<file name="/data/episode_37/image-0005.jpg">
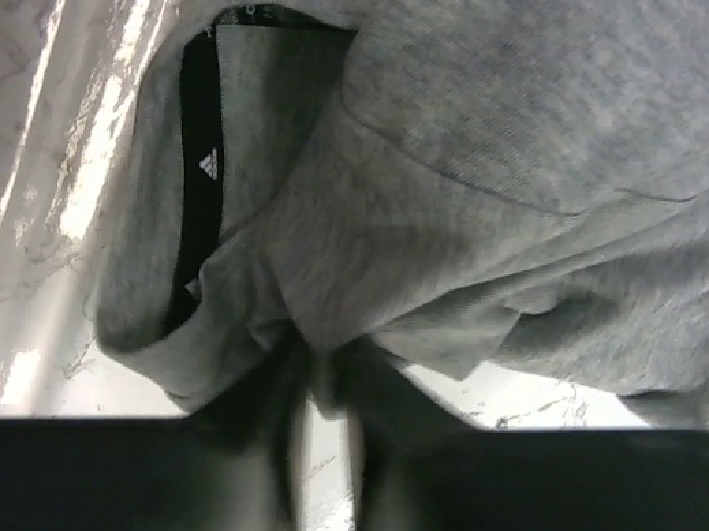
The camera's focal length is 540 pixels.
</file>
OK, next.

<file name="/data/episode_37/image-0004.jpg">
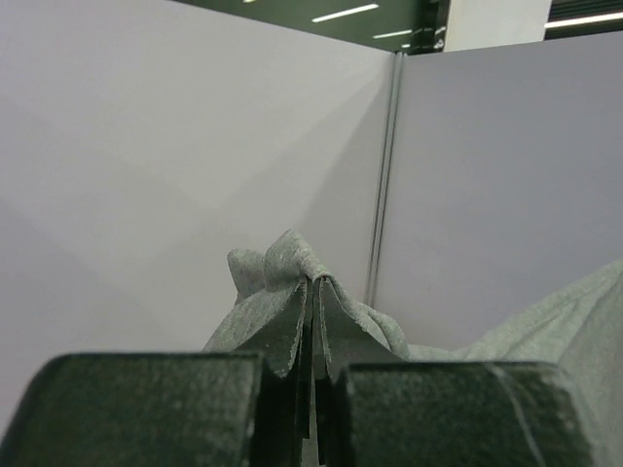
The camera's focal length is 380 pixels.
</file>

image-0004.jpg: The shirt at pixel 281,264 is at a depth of 16.8 cm.
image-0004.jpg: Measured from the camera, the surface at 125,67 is 69.9 cm away.
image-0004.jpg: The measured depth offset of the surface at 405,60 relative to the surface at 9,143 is 47.9 cm.
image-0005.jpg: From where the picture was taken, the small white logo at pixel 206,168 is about 12.7 cm away.
